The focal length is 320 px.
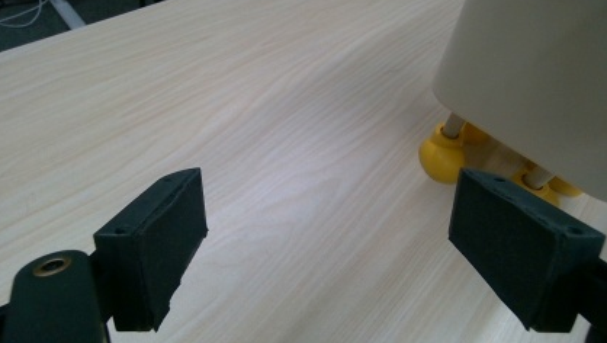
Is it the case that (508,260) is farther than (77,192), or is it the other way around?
(77,192)

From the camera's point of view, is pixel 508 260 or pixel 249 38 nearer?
pixel 508 260

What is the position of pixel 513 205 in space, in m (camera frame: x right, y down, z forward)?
(0.050, 0.008, 0.076)

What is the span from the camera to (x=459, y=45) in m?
0.19

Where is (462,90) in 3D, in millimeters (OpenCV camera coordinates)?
(101, -51, 199)

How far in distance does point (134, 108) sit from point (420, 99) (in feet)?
0.94

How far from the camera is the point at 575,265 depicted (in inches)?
2.54

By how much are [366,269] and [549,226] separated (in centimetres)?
16.3

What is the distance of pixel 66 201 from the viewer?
23.5 cm

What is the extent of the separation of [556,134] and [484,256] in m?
0.13

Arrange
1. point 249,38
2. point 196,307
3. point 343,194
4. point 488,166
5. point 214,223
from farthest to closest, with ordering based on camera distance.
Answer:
point 249,38, point 488,166, point 343,194, point 214,223, point 196,307

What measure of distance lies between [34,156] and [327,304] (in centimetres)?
26.4

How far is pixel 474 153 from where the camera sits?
291mm

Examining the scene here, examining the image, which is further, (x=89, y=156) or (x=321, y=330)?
(x=89, y=156)

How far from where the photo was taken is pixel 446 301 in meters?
0.21

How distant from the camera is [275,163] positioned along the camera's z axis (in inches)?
10.62

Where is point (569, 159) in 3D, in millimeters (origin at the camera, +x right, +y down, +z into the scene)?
(148, -7, 175)

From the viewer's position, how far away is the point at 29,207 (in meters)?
0.23

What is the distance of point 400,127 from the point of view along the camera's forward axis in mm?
306

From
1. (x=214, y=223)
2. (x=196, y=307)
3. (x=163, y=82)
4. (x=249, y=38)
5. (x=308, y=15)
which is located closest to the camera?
(x=196, y=307)

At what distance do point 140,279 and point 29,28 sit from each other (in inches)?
76.83

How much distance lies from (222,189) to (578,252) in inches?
8.75

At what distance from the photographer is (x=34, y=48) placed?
0.34 meters
